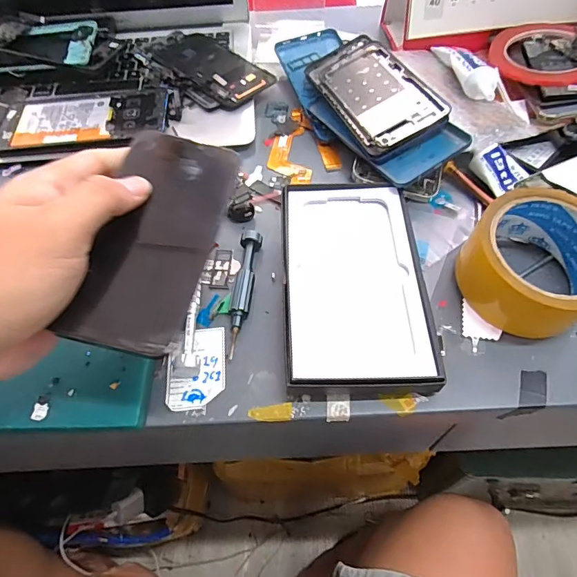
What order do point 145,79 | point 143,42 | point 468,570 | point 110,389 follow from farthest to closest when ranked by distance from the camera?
point 143,42 → point 145,79 → point 468,570 → point 110,389

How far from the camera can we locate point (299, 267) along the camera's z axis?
323mm

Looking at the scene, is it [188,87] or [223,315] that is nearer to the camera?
[223,315]

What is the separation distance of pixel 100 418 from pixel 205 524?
0.734 m

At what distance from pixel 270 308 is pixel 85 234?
15.1cm

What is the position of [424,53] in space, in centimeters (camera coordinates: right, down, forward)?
(14.4, -25.0, 45.9)

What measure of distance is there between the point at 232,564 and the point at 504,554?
1.979 feet

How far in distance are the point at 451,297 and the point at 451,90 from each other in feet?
0.727

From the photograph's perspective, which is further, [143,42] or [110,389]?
[143,42]

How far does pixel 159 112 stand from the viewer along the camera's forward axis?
0.431 meters

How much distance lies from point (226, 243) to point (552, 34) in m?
0.398

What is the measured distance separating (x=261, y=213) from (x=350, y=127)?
116mm

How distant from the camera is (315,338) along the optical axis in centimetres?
29.4

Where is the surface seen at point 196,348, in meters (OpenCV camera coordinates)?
(-0.067, 0.043, 0.313)

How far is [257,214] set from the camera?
14.95 inches

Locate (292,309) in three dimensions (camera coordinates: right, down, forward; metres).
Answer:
(0.003, 0.015, 0.302)

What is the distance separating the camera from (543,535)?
0.864 metres

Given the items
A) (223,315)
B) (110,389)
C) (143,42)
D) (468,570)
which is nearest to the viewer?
(110,389)

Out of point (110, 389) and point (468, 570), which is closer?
point (110, 389)

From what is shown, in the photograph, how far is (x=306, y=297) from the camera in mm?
310

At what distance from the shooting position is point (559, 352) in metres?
0.300

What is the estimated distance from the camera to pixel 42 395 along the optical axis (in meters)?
0.280

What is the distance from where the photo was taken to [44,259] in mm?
196
